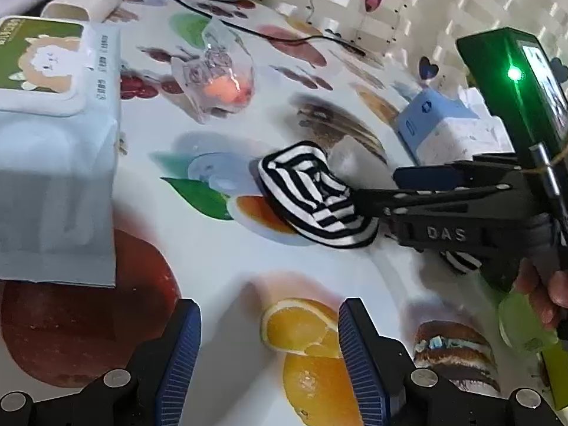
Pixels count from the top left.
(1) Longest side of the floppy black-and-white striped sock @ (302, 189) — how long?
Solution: Approx. 3.0 inches
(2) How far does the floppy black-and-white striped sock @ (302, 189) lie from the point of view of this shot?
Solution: Approx. 8.8 inches
